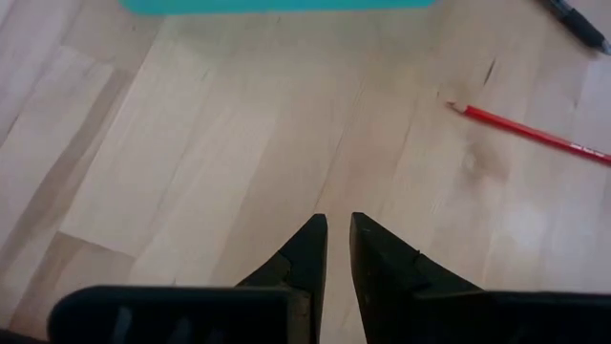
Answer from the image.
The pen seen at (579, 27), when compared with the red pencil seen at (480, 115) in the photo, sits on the right.
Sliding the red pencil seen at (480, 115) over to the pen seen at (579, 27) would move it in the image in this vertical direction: up.
